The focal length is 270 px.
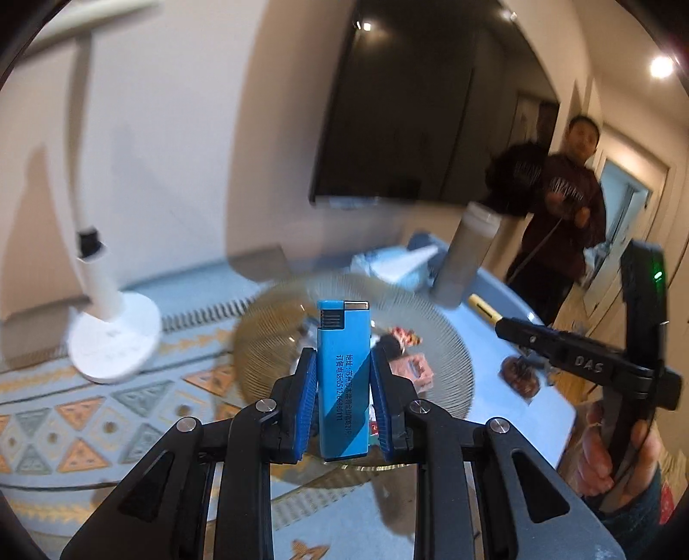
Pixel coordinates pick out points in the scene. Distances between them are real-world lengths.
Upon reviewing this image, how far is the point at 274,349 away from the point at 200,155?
27.9 centimetres

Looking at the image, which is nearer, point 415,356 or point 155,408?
point 155,408

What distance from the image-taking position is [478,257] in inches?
16.93

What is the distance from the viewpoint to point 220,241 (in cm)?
39.5

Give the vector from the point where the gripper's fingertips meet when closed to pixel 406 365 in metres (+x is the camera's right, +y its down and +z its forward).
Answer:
(0.081, 0.062, 0.182)

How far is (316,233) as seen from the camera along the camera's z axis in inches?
19.66

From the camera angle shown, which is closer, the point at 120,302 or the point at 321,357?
the point at 321,357

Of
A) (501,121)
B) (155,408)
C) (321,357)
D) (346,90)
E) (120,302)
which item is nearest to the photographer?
(321,357)

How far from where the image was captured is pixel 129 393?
8.44 inches

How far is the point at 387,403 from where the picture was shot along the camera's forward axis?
8.2cm

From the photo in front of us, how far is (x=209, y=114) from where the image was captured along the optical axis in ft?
0.86

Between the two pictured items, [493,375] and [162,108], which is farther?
[493,375]

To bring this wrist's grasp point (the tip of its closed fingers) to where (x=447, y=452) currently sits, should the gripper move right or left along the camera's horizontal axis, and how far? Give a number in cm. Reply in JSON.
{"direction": "right", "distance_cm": 2.8}

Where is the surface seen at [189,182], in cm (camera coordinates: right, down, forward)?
(-21.4, -14.9, 30.7)

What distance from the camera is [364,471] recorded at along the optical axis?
0.736 ft

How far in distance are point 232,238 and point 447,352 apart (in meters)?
0.37

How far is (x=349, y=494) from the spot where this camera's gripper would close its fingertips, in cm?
18.2

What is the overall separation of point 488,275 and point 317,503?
1.631 ft

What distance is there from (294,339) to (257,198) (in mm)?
227

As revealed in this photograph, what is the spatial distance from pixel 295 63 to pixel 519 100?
55.6 centimetres

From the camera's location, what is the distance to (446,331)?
32.7 centimetres

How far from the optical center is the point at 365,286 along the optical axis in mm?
382

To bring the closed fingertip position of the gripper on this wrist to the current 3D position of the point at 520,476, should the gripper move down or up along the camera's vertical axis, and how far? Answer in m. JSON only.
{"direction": "down", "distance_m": 0.019}

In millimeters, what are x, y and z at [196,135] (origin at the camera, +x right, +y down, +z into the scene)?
(-194, -203, 272)

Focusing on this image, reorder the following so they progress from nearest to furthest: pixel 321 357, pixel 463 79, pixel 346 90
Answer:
pixel 321 357, pixel 346 90, pixel 463 79

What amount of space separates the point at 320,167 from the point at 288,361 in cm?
24.1

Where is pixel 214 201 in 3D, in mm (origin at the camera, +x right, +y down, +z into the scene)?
(-189, -129, 349)
